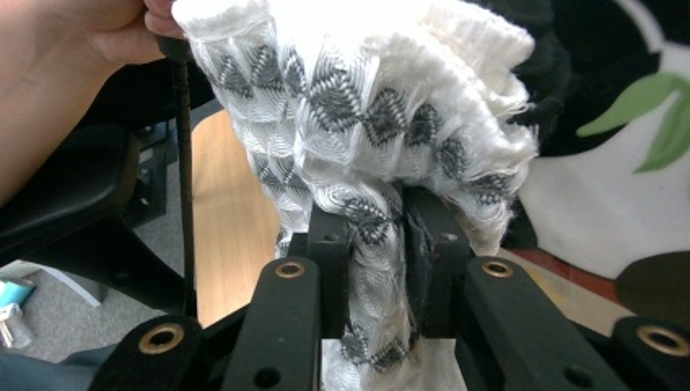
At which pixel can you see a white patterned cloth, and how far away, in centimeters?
(365, 105), 7.3 centimeters

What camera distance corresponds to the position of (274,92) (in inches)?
3.33

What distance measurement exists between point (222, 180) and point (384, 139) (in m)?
0.316

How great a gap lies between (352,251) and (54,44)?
210 mm

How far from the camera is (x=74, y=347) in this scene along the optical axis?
108.1 cm

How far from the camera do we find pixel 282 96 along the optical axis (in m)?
0.085

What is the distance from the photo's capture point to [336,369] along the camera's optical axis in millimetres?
99

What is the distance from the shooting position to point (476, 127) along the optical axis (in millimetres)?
77

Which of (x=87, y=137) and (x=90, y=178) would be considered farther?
(x=87, y=137)

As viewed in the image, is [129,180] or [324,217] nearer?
[324,217]

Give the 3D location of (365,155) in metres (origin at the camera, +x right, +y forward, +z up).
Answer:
(0.005, 0.081, 0.009)

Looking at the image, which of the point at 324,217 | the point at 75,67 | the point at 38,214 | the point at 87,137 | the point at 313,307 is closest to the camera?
the point at 313,307

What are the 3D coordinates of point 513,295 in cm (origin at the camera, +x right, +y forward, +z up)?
(3.0, 6.3, -1.8)

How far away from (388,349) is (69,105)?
245 mm

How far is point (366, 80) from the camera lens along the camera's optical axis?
0.070 m

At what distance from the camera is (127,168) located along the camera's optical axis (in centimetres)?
26.5

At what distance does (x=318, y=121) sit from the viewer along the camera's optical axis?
7.7 cm

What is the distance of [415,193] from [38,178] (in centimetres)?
29.9
